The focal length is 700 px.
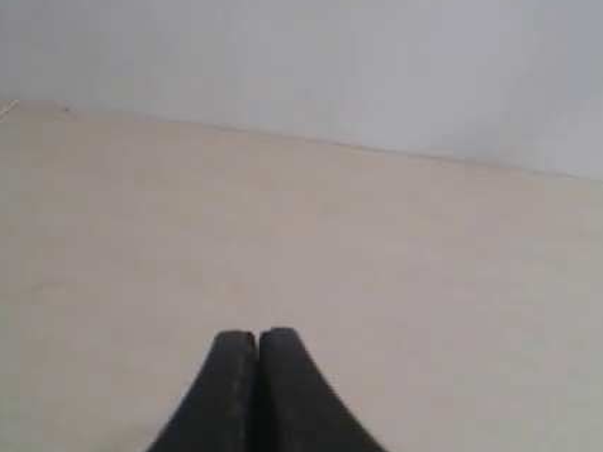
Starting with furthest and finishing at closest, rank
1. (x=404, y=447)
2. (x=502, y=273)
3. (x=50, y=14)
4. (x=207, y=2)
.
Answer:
(x=50, y=14)
(x=207, y=2)
(x=502, y=273)
(x=404, y=447)

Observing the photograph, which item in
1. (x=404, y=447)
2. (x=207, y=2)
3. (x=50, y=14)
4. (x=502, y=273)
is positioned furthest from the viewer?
(x=50, y=14)

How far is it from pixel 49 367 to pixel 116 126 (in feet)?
1.495

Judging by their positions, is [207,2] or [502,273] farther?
[207,2]

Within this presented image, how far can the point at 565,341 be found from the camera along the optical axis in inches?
27.12

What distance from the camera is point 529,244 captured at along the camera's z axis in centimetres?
78.3

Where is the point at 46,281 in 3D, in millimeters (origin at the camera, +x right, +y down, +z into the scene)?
(-310, 68, 839)

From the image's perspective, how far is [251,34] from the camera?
0.890 meters

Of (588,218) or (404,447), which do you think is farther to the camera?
(588,218)

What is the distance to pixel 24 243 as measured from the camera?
89.9 cm

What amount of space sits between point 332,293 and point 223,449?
2.264 feet

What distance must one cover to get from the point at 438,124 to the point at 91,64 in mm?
548

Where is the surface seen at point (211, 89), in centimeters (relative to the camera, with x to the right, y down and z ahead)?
(-12.8, -19.6, 98.8)

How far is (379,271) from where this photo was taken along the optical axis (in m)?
0.783

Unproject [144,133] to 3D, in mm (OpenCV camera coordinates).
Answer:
(-239, -141, 1051)

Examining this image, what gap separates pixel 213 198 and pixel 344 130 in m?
0.196

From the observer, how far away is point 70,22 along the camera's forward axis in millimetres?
1023

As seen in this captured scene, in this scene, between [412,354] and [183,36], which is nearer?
[412,354]

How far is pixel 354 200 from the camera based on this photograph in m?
0.875

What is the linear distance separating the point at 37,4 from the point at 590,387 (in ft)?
2.926

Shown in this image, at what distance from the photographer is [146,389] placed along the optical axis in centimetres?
70.4

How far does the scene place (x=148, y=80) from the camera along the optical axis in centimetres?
103.4

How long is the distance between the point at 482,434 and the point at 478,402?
0.031 metres
